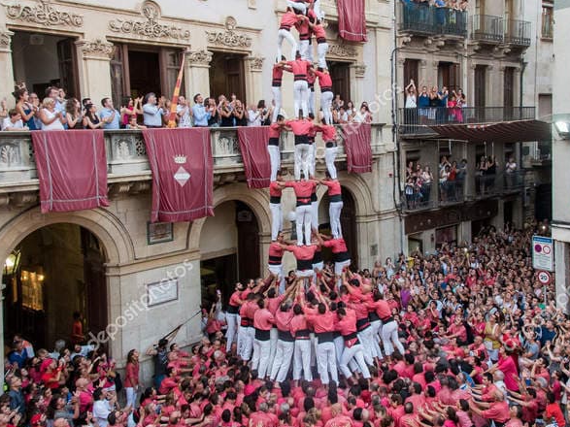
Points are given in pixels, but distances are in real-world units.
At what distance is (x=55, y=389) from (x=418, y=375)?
7596 millimetres

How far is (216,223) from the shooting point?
716 inches

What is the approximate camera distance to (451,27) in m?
23.1

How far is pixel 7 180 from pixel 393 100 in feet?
48.8

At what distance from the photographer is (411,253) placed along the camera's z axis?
2295 centimetres

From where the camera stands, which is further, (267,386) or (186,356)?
(186,356)

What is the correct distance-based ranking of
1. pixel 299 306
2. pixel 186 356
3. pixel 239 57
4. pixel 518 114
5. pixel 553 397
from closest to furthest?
pixel 553 397, pixel 299 306, pixel 186 356, pixel 239 57, pixel 518 114

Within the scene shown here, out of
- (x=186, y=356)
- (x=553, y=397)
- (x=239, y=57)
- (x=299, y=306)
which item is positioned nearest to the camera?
(x=553, y=397)

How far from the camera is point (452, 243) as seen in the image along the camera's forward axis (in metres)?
24.3

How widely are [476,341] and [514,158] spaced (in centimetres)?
1695

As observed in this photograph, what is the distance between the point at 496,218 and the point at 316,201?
51.4 ft

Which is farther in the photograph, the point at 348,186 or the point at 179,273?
the point at 348,186

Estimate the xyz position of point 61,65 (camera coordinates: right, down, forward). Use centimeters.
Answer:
(-599, -398, 1507)

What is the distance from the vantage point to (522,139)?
69.9 ft

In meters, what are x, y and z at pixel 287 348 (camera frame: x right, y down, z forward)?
(0.07, 2.95, 12.24)

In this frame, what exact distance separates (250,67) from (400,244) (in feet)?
31.1

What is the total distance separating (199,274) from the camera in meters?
16.6

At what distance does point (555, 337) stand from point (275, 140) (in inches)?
313

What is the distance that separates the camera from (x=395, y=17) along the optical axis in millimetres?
21926

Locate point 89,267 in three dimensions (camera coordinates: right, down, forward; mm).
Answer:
(-5413, 1491, 15718)

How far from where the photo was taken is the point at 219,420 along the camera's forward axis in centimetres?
1001

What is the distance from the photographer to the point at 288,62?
42.9 feet

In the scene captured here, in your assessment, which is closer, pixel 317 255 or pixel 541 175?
pixel 317 255
